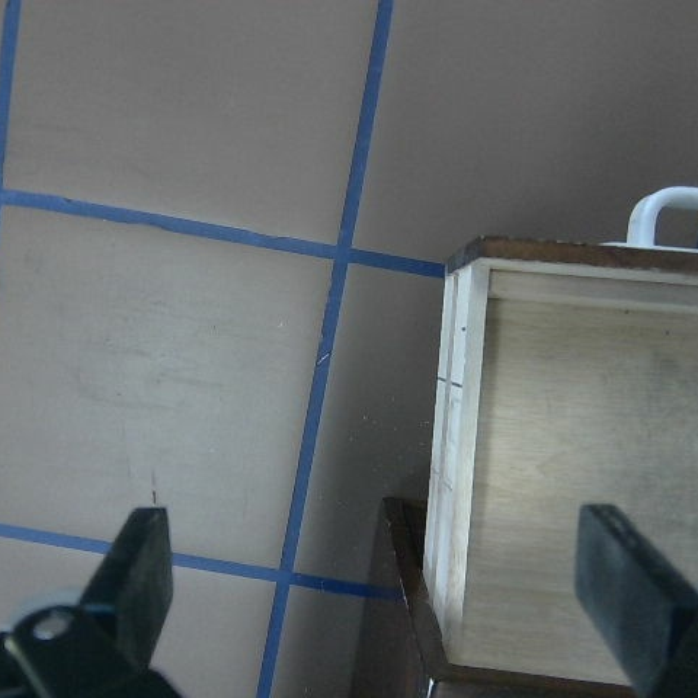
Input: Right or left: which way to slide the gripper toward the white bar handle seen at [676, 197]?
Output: Right, that's it.
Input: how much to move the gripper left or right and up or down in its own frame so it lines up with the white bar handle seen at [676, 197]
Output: It's 6.7 inches right and 2.9 inches up.
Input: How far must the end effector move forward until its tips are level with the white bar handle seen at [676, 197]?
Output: 8.9 inches.
